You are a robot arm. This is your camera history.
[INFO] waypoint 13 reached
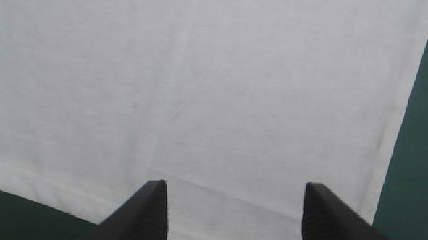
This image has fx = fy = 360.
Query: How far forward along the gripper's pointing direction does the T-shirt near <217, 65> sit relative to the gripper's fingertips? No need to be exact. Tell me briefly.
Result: The T-shirt near <217, 65>: 0.16 meters.
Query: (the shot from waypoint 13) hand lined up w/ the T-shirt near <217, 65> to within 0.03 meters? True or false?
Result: true
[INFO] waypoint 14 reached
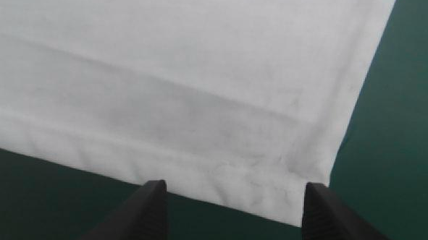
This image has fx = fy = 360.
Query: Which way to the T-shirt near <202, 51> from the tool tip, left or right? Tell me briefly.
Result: Left, judging by the image.
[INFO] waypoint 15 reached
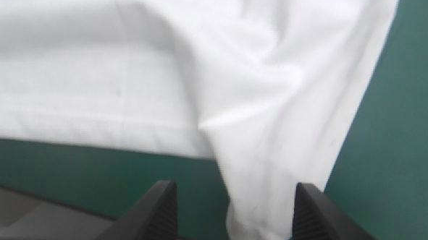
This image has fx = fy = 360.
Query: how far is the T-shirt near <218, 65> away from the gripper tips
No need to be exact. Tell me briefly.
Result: Roughly 0.11 meters.
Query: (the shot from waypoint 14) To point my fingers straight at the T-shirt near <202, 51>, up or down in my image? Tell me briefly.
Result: That's a move up.
